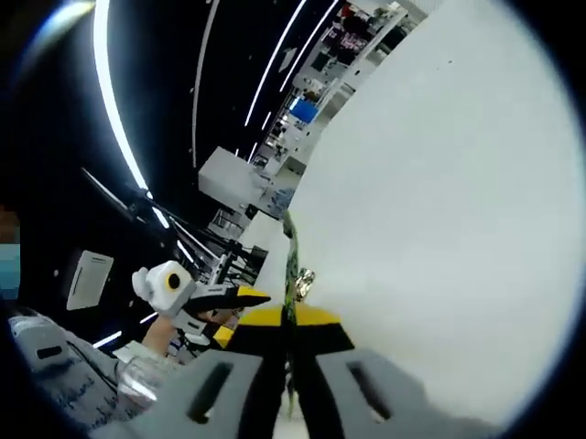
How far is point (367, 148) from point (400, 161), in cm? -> 13.4 centimetres
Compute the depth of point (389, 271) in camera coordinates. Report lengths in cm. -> 15.8 centimetres
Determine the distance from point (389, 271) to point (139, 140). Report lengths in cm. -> 316.7 centimetres
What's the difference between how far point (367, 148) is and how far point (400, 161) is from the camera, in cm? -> 12.0 centimetres
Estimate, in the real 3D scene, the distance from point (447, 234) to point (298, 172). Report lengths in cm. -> 376.5 centimetres
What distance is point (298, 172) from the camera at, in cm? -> 376.3 centimetres
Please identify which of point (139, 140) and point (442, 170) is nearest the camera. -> point (442, 170)
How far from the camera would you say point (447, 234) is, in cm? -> 11.5 centimetres
